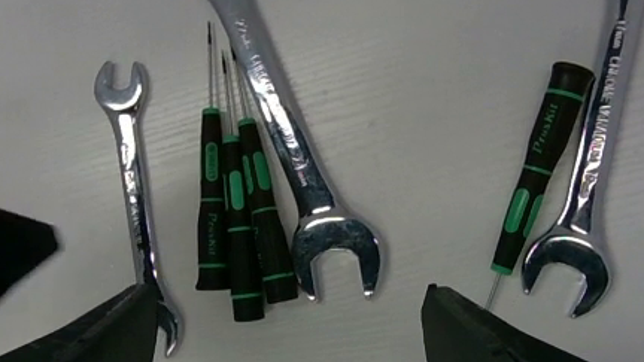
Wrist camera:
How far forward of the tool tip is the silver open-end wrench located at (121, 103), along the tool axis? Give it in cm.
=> 18.8 cm
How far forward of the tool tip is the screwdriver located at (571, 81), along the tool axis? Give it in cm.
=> 12.8 cm
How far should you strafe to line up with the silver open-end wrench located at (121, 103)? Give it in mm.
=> Left: 97 mm
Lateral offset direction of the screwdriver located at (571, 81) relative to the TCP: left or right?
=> Right
